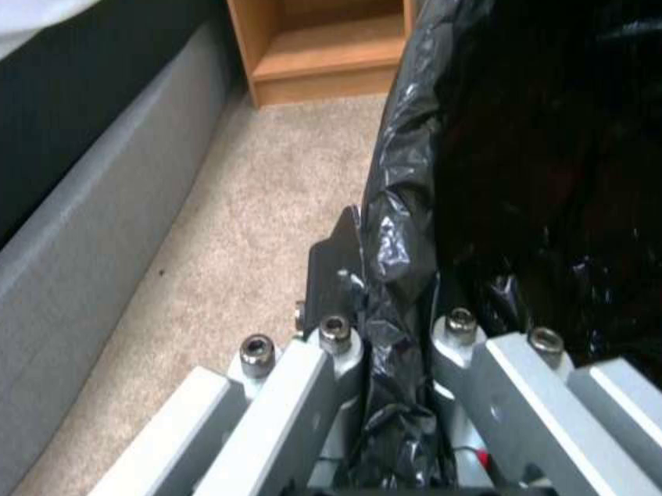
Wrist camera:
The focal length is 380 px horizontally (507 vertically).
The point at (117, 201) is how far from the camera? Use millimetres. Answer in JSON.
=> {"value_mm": 587}
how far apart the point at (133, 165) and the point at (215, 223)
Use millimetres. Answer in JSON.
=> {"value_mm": 162}
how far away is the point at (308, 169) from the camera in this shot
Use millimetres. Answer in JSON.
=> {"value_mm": 761}
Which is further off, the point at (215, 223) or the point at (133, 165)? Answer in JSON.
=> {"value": "point at (215, 223)"}
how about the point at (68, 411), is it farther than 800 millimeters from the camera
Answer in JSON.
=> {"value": false}
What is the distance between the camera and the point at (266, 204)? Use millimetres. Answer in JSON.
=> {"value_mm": 721}
